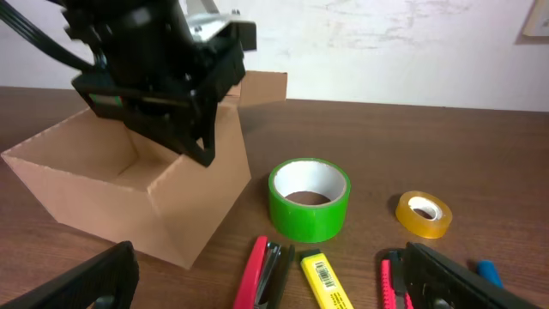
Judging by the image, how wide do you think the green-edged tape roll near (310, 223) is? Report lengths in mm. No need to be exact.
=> 80 millimeters.
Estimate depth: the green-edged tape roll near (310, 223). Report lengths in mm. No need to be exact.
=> 280 millimeters.
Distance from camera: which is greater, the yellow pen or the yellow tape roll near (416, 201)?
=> The yellow tape roll.
